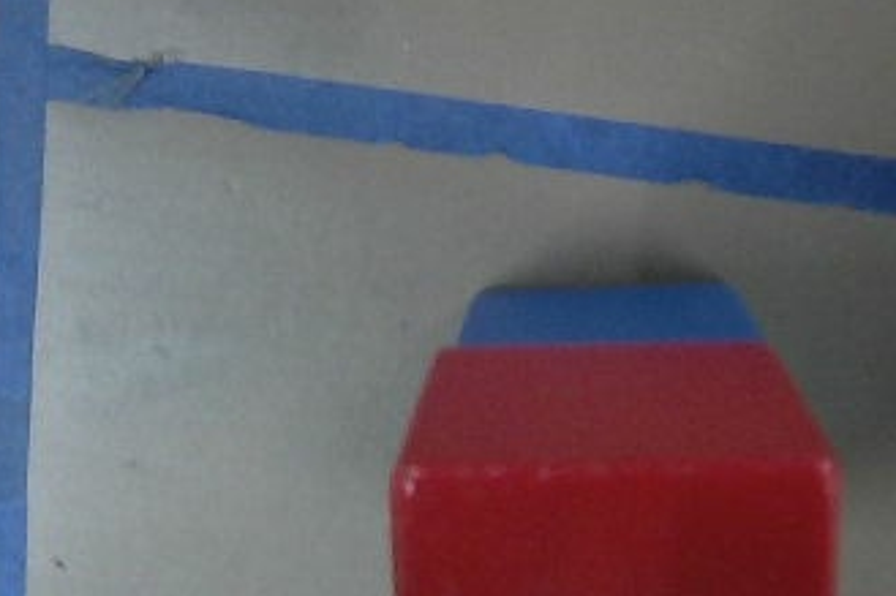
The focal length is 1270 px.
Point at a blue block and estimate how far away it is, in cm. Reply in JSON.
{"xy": [644, 314], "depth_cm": 20.9}
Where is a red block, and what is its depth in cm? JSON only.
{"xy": [619, 512], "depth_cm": 13.6}
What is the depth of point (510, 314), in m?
0.215
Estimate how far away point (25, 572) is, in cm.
25.1
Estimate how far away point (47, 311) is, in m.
0.237
